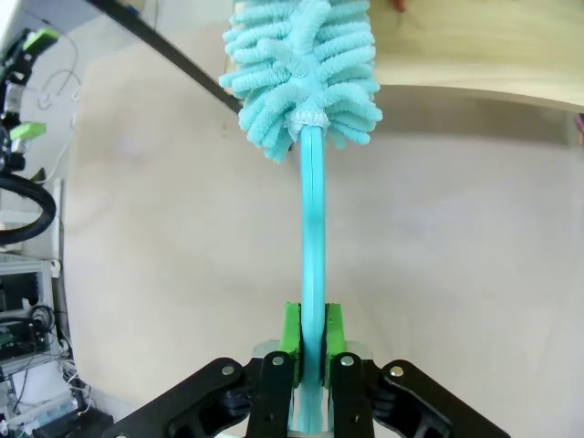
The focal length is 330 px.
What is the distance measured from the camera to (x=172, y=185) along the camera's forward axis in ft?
1.408

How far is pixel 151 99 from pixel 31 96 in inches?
91.03

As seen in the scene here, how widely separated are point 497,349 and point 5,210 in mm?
2129

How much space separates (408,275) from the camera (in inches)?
13.80

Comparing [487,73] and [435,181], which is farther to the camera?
[435,181]

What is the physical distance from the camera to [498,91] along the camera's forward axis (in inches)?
7.14

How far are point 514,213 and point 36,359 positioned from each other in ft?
7.246

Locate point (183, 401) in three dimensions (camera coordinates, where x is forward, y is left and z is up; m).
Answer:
(0.085, 0.032, -0.052)

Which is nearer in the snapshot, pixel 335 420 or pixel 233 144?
pixel 335 420

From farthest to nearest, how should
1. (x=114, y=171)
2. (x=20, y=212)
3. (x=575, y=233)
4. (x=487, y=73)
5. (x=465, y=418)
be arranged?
(x=20, y=212)
(x=114, y=171)
(x=575, y=233)
(x=487, y=73)
(x=465, y=418)

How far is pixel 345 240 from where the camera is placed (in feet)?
1.212

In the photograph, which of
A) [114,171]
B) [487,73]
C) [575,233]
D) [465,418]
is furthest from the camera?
[114,171]

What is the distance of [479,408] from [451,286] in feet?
0.566

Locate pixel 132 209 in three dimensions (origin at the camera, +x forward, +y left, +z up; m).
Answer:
(0.447, 0.233, 0.025)

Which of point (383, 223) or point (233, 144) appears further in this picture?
point (233, 144)

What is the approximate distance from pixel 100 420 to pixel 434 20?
2305mm

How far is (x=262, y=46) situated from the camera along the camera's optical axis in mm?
120

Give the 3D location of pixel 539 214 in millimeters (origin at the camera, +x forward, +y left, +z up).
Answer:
(309, -292, 13)

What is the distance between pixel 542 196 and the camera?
1.009ft

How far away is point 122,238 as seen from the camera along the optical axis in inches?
17.81

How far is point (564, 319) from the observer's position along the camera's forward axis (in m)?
0.295

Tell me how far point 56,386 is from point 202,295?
1.981 metres

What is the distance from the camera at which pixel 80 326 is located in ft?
1.581
